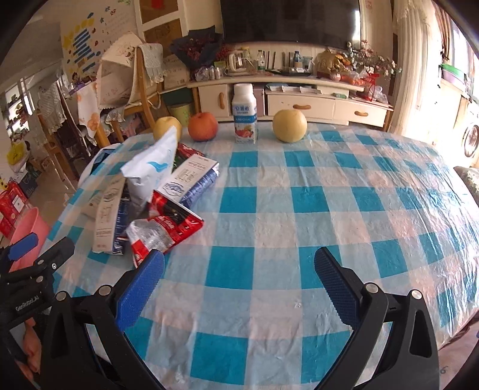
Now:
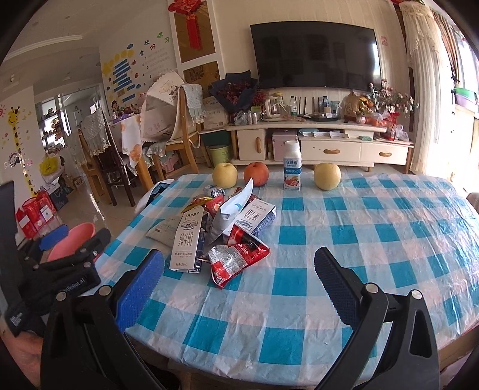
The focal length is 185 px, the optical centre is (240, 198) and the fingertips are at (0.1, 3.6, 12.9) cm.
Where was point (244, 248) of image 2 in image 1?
[168, 222]
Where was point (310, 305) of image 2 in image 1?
[257, 303]
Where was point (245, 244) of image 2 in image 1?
[168, 217]
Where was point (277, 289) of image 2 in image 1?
[212, 278]
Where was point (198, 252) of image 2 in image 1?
[120, 229]
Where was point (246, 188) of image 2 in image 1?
[164, 140]
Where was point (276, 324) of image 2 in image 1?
[210, 329]
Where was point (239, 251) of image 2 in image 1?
[162, 225]
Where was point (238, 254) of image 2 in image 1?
[163, 230]
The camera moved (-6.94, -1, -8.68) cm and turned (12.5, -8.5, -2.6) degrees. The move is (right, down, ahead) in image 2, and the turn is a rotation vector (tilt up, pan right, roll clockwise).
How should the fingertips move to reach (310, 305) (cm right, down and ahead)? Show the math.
Same point in image 1: (257, 303)
Lens distortion: too large to triangulate
Estimated depth ≈ 23.1 cm
Right of the camera ≈ 10.5 cm
Down from the camera ≈ 16.1 cm
From the fingertips = (right, down, depth) - fingertips = (10.5, 16.1, 23.1) - (0.1, 3.6, 12.9) = (10.4, 12.5, 10.2) cm
Would the fingertips close on that exact spot? no
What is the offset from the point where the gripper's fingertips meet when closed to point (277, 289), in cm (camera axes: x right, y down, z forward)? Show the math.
Same point in image 1: (212, 278)
Lens distortion: too large to triangulate
Estimated depth ≈ 26.8 cm
Right of the camera ≈ 5.9 cm
Down from the camera ≈ 14.6 cm
From the fingertips = (right, down, depth) - fingertips = (5.9, 14.6, 26.8) - (0.1, 3.6, 12.9) = (5.8, 11.0, 13.9) cm
Would the fingertips close on that exact spot? no
